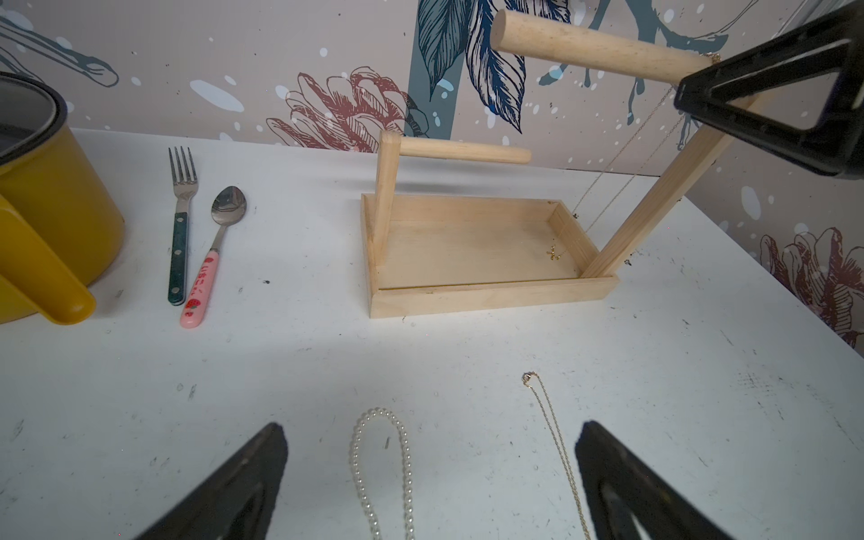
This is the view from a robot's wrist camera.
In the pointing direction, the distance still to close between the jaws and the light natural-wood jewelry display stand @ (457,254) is 11.7 inches.
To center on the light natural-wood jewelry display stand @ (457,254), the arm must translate right.
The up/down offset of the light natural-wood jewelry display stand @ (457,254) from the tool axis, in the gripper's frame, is 3.1 inches down.
